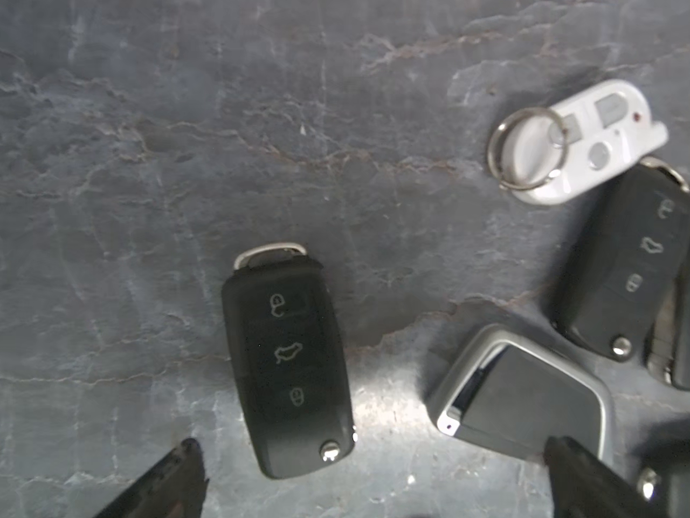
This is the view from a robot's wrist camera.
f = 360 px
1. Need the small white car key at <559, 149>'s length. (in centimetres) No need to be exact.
6 cm
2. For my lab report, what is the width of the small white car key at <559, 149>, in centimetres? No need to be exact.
3 cm
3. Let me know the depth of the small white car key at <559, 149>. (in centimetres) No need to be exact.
12 cm
